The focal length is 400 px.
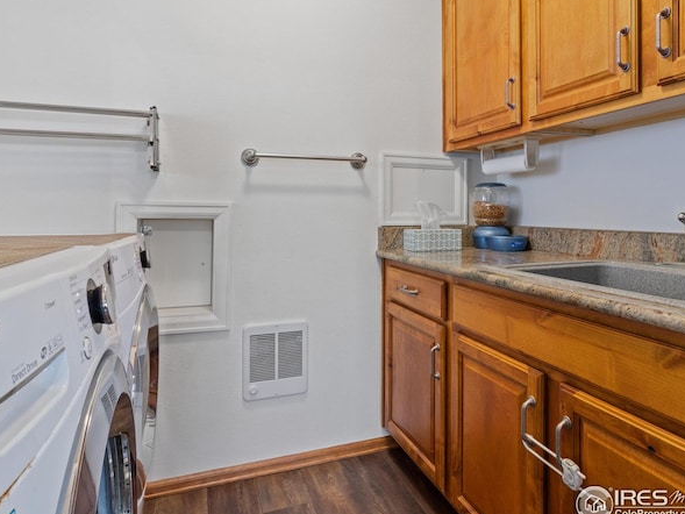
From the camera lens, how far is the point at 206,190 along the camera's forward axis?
161 centimetres

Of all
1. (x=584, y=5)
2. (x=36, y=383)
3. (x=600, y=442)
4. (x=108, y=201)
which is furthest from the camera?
(x=108, y=201)

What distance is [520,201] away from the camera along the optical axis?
1912mm

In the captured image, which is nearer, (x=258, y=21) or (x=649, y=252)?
(x=649, y=252)

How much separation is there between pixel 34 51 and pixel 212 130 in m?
0.63

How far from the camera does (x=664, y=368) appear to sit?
692 millimetres

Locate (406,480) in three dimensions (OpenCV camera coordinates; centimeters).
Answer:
(26, 91, 165)

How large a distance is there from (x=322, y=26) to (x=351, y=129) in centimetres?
46

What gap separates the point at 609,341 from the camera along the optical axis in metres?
0.79

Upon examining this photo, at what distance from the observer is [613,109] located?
1.18 m

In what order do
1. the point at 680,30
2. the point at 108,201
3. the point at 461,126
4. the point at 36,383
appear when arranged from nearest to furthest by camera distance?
the point at 36,383, the point at 680,30, the point at 108,201, the point at 461,126

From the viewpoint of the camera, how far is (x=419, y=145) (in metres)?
1.92

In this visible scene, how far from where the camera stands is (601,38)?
1172 millimetres

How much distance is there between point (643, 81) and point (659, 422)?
0.90 meters

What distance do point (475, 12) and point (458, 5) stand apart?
0.51 feet

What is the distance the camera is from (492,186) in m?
1.88

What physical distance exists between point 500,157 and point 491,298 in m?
0.99

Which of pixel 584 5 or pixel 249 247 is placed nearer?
pixel 584 5

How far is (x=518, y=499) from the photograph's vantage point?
1.03m

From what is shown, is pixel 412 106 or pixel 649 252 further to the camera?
pixel 412 106

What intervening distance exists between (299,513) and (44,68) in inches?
72.2

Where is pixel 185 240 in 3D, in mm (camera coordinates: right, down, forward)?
(-651, -71, 1671)

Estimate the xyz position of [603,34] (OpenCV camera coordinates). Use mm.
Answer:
(768, -657, 1167)
